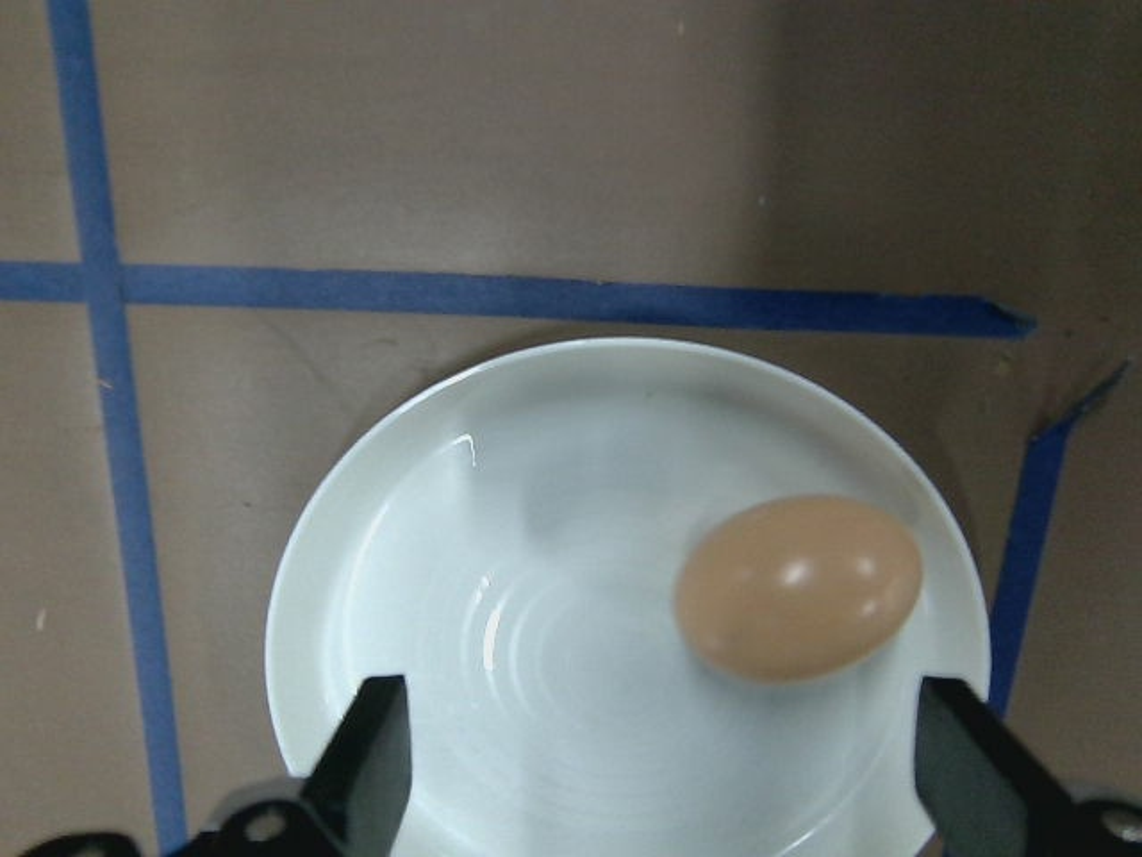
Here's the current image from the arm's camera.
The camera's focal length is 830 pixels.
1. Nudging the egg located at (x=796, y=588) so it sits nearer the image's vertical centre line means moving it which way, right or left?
left
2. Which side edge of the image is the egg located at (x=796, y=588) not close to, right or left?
left
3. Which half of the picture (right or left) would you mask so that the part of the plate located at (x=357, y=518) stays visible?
right
